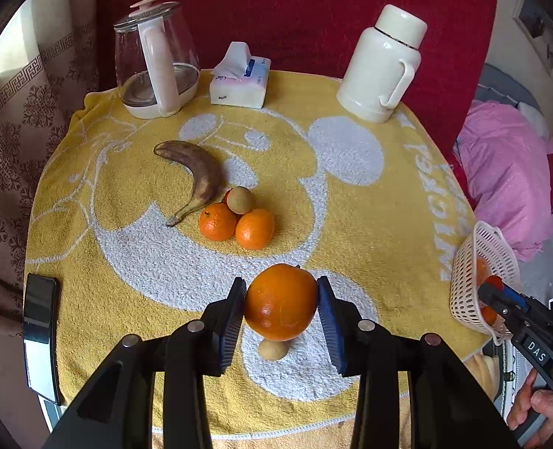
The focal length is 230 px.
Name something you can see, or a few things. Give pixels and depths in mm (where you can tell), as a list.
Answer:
- tissue pack (241, 80): 312 mm
- glass kettle (154, 59)
- black phone (40, 314)
- small brown fruit (241, 200): 221 mm
- browned banana (200, 177): 251 mm
- white thermos (384, 65): 284 mm

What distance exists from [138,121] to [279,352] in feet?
1.324

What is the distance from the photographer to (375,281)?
248 millimetres

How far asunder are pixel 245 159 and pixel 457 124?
1.232 meters

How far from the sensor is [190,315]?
0.669 feet

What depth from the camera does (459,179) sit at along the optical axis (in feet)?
3.209

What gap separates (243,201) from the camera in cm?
22.2

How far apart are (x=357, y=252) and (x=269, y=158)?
16.7cm

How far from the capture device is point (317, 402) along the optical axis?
175mm

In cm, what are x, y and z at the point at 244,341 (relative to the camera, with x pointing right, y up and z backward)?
(-3.2, -11.5, -20.1)

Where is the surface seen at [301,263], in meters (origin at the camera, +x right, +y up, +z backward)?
(0.027, -0.043, -0.247)

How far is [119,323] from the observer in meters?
0.182

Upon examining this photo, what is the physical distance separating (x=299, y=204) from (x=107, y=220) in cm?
24.6

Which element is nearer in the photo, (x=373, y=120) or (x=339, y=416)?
(x=339, y=416)

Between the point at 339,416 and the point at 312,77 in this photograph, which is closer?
the point at 339,416

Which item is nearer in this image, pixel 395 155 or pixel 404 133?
pixel 395 155

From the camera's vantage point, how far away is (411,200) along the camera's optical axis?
12.43 inches

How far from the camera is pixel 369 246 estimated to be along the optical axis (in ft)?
0.879
